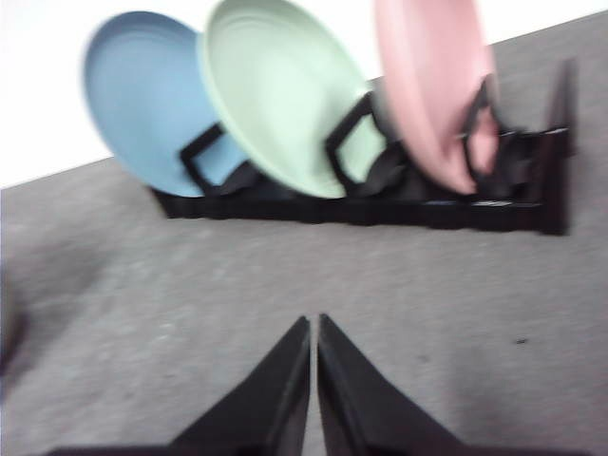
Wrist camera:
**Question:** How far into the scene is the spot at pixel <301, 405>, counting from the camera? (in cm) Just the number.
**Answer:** 9.8

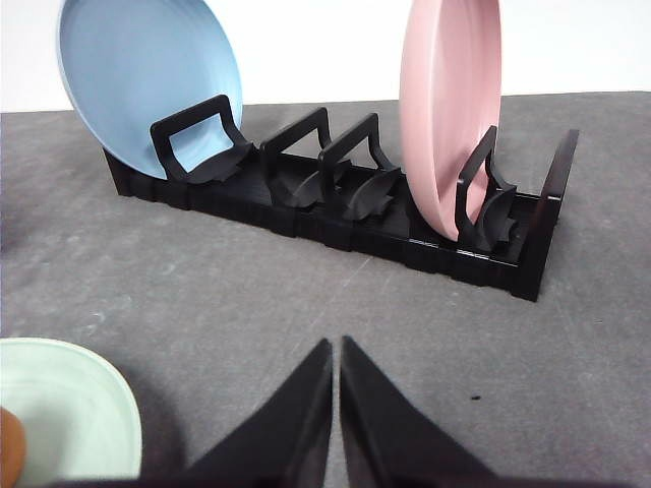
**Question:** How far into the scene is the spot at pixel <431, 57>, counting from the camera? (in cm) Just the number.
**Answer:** 24.6

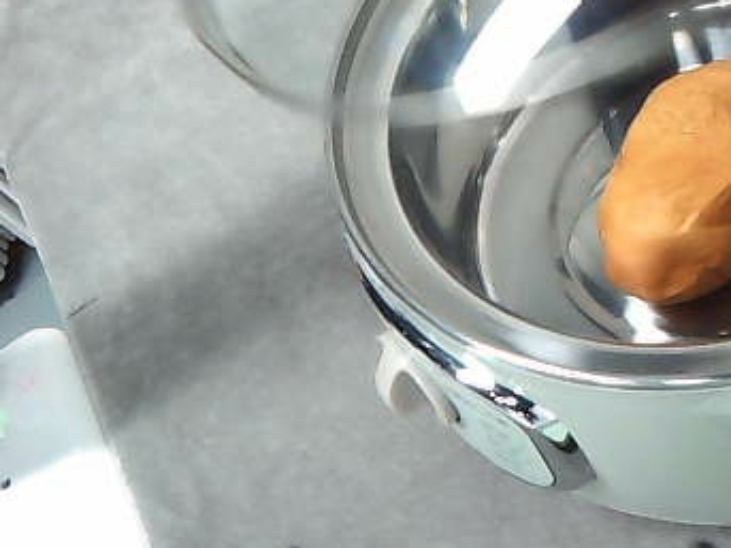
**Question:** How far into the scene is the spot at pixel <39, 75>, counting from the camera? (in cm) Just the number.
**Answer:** 66.3

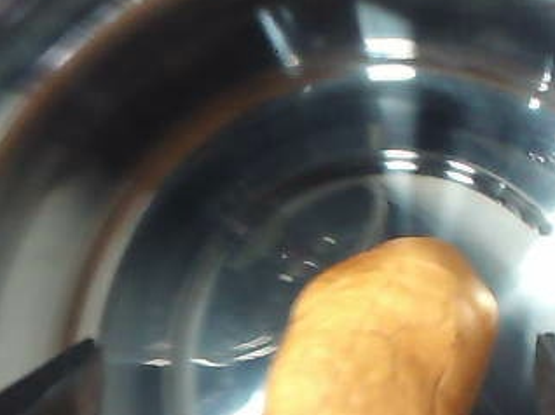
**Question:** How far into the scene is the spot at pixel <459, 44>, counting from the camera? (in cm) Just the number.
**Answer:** 21.9

